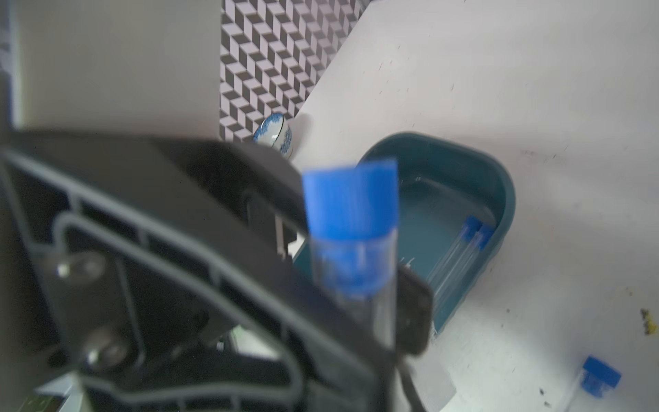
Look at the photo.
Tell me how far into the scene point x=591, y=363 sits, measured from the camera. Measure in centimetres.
roughly 15.5 centimetres
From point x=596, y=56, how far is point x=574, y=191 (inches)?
roughly 5.9 inches
